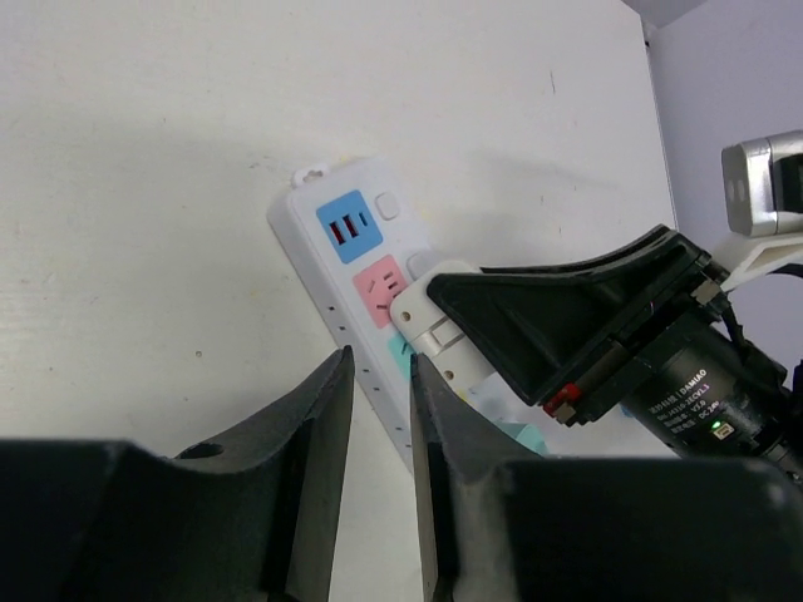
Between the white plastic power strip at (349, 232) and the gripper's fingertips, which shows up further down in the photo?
the gripper's fingertips

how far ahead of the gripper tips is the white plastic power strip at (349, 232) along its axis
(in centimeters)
12.5

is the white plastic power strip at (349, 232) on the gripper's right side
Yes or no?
no

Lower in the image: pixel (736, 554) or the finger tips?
pixel (736, 554)

